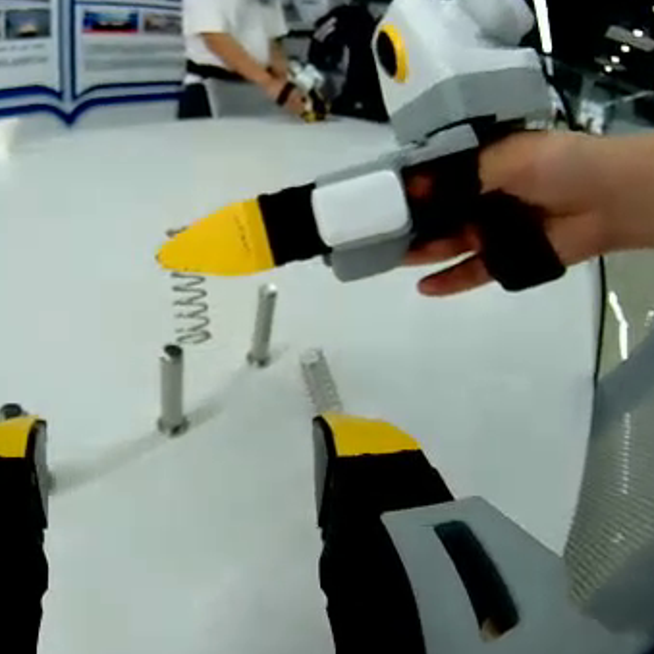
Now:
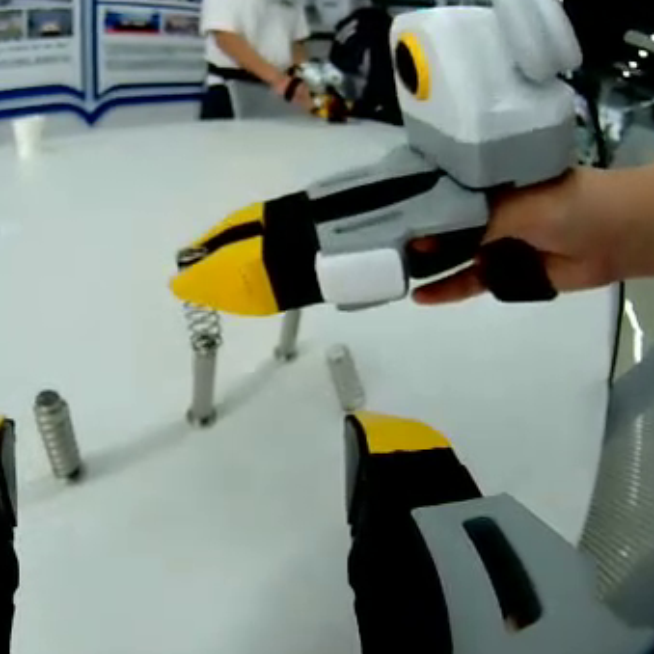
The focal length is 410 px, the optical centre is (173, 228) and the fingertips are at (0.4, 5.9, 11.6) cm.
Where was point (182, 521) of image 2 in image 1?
[154, 531]
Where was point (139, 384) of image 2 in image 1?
[110, 393]
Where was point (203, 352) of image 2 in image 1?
[170, 360]
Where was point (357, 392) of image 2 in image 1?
[333, 396]
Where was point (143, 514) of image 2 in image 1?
[115, 524]
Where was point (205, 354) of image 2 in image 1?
[172, 361]
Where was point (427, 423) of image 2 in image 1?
[394, 425]
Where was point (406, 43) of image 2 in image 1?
[386, 32]
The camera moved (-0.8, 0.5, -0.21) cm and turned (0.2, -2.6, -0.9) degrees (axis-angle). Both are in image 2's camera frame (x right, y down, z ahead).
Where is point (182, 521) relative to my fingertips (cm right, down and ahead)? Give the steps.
Match in image 1: (154, 531)
Lens distortion: too large to triangulate
Depth by eye ≈ 15.4 cm
Right of the camera ≈ 0.4 cm
Down from the camera ≈ 13.6 cm
Offset = (right, down, depth) - fingertips = (0.4, 13.6, 15.4) - (0.4, 5.9, 11.6) = (0.0, 7.7, 3.8) cm
Would closing now pinch that exact spot? no
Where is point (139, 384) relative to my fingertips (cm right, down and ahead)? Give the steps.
Match in image 1: (110, 393)
Lens distortion: too large to triangulate
Depth by eye ≈ 24.4 cm
Right of the camera ≈ -2.1 cm
Down from the camera ≈ 9.9 cm
Offset = (right, down, depth) - fingertips = (-2.1, 9.9, 24.4) - (0.4, 5.9, 11.6) = (-2.5, 4.0, 12.8) cm
Would closing now pinch that exact spot? no
